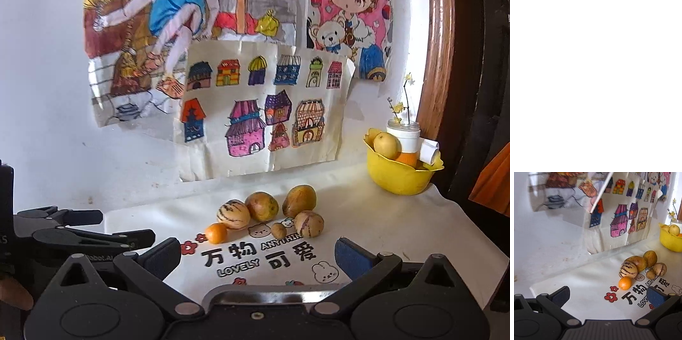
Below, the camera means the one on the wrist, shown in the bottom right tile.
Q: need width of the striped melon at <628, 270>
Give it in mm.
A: 52 mm.
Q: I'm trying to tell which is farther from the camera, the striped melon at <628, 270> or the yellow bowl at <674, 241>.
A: The yellow bowl.
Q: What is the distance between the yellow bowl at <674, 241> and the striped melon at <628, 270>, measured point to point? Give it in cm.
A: 34.9 cm.
